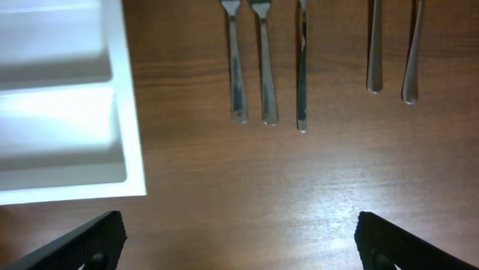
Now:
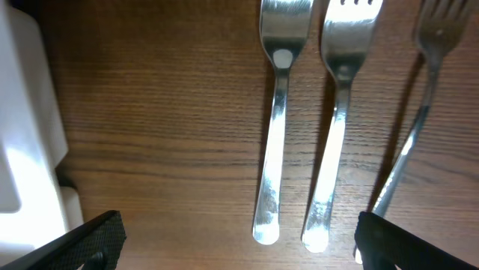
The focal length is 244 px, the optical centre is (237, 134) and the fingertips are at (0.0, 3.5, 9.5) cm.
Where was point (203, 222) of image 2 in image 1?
[203, 115]
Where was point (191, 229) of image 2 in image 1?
[196, 122]
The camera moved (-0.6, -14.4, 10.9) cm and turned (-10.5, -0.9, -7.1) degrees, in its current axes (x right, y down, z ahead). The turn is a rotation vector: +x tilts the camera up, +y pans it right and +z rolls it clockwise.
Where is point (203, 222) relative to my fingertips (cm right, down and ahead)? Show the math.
In image 1: (203, 115)
Lens distortion: small
Corrected for the turn = (203, 115) rotated by (10.5, 0.9, 7.1) degrees = (211, 65)
Parallax in y = 65 - 222 = -157 px
Pixels from centre = 65 - 134 = -69 px
Depth = (focal length × move down - pixels from centre × move ahead) / parallax = (244 × (-14.4) - (-69) × 10.9) / (-157) = (-3513.6 - (-752.1)) / (-157) = -2761.5 / (-157) = 17.6 cm
Right of the camera = (x - centre x) × depth / focal length = (203 - 237) × 17.6 / 244 = -2.5 cm
Down from the camera = (y - centre y) × depth / focal length = (222 - 134) × 17.6 / 244 = 6.3 cm
Offset = (right, down, depth) - fingertips = (-2.5, 6.3, 17.6) - (0.0, 3.5, 9.5) = (-2.5, 2.8, 8.1) cm
Between the fingers? no
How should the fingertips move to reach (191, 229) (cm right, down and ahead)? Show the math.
In image 1: (196, 122)
Lens distortion: small
Corrected for the turn = (196, 122) rotated by (10.5, 0.9, 7.1) degrees = (203, 72)
Parallax in y = 72 - 229 = -157 px
Pixels from centre = 72 - 134 = -62 px
Depth = (focal length × move down - pixels from centre × move ahead) / parallax = (244 × (-14.4) - (-62) × 10.9) / (-157) = (-3513.6 - (-675.8)) / (-157) = -2837.8 / (-157) = 18.1 cm
Right of the camera = (x - centre x) × depth / focal length = (191 - 237) × 18.1 / 244 = -3.4 cm
Down from the camera = (y - centre y) × depth / focal length = (229 - 134) × 18.1 / 244 = 7.0 cm
Offset = (right, down, depth) - fingertips = (-3.4, 7.0, 18.1) - (0.0, 3.5, 9.5) = (-3.4, 3.5, 8.6) cm
Between the fingers? no
